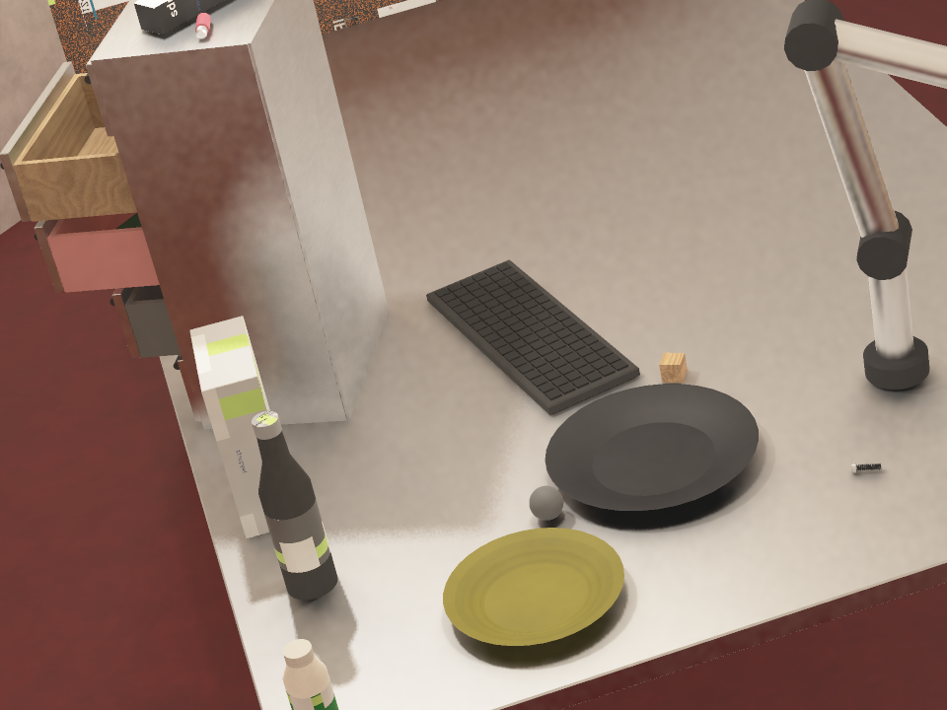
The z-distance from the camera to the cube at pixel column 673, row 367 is 2.7 metres.
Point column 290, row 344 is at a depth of 2.7 metres.
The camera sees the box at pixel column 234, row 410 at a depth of 2.5 metres.
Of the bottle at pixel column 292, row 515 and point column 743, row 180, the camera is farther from point column 743, row 180.
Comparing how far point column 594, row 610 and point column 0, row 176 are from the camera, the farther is point column 0, row 176.
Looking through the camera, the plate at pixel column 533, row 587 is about 2.4 metres away.
